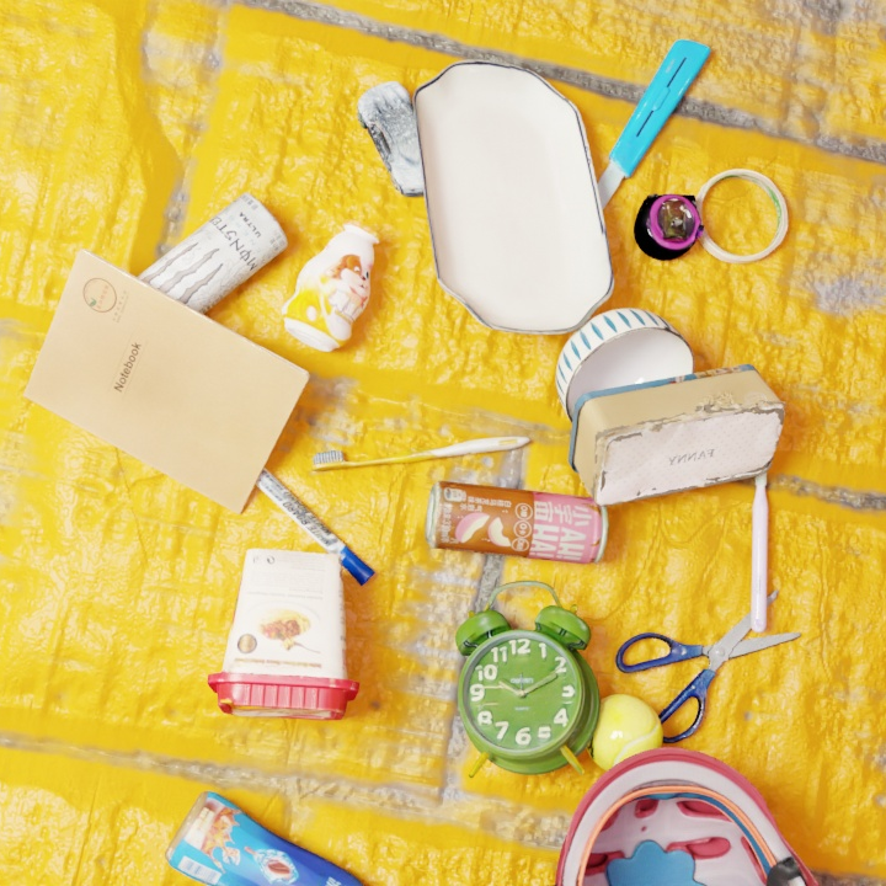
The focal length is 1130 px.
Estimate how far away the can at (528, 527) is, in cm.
95.3
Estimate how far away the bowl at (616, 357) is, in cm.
96.1
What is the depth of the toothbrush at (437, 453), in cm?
97.4
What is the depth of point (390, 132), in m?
0.978
